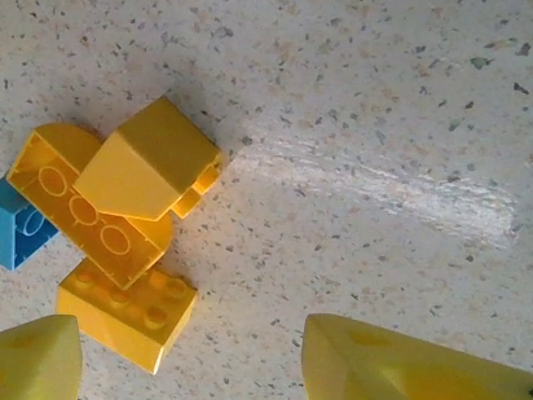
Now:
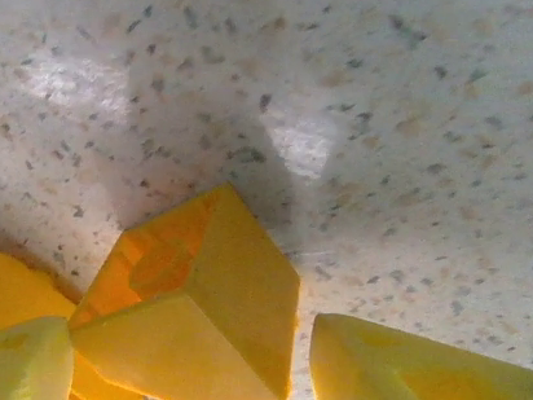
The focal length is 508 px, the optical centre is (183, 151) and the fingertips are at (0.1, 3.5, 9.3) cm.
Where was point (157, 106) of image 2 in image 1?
[167, 8]
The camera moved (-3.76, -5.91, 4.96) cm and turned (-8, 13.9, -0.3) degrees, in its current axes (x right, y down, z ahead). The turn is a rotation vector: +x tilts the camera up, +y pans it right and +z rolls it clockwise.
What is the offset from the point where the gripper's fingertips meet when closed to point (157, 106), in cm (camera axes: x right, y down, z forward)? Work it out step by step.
In image 1: (167, 8)
Lens distortion: small
Without the rotation = (167, 8) rotated by (8, -13.9, 0.3) degrees = (37, -80)
Parallax in y = -80 - 106 = -186 px
Pixels from centre = -80 - 151 = -231 px
Depth = (focal length * move down - pixels from centre * move ahead) / parallax = (508 * (-5.91) - (-231) * 4.96) / (-186) = (-3002.28 - (-1145.76)) / (-186) = -1856.52 / (-186) = 10.0 cm
Right of the camera = (x - centre x) * depth / focal length = (157 - 183) * 10.0 / 508 = -0.5 cm
Down from the camera = (y - centre y) * depth / focal length = (106 - 151) * 10.0 / 508 = -0.9 cm
From the fingertips = (right, down, depth) - fingertips = (-0.5, -0.9, 10.0) - (0.1, 3.5, 9.3) = (-0.6, -4.4, 0.7) cm
Would the fingertips close on that exact spot? no
